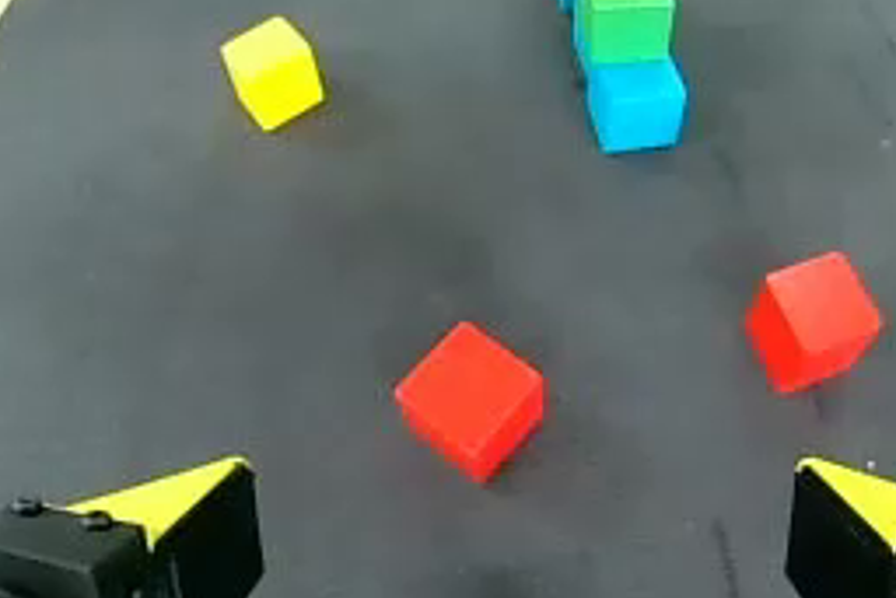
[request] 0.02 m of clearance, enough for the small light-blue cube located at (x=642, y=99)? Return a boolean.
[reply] False
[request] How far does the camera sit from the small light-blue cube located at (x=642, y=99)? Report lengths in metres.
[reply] Approximately 0.271 m.
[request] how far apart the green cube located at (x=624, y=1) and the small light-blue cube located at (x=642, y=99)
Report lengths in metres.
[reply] Approximately 0.037 m.
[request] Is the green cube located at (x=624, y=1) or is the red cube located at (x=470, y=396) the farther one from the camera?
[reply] The green cube.
